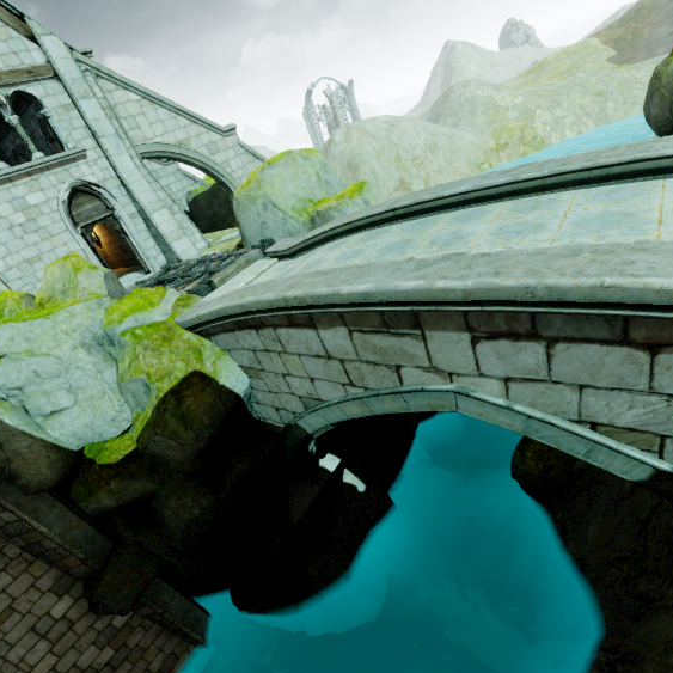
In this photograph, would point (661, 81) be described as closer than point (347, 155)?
Yes

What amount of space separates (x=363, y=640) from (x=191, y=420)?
9020 millimetres

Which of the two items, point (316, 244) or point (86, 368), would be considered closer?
point (86, 368)

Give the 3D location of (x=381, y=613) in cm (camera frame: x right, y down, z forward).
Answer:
(135, 824, 1119)

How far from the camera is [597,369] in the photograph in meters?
3.39

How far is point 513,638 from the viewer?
9.52 metres

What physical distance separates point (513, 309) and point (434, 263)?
38.9 inches

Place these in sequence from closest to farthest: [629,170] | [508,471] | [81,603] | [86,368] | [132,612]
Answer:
1. [629,170]
2. [86,368]
3. [81,603]
4. [132,612]
5. [508,471]

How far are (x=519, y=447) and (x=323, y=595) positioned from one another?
6.53 m

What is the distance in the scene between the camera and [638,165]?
15.6 ft

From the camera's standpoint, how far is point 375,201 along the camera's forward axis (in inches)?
416

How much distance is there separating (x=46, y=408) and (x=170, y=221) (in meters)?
8.06

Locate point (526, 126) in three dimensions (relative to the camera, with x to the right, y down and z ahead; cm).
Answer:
(2018, -2232, 4102)

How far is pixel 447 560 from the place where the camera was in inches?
448

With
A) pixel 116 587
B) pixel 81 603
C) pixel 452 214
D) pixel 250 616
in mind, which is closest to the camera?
pixel 452 214

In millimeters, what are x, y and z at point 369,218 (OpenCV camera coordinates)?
(643, -2262, 7363)

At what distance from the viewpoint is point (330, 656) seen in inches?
422

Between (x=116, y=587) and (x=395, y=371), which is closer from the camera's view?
(x=395, y=371)

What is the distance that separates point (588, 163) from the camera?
505 cm

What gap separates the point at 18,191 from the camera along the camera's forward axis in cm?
1073

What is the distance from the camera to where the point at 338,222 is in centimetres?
790

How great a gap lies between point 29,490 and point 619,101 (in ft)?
179

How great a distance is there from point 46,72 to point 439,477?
56.3ft
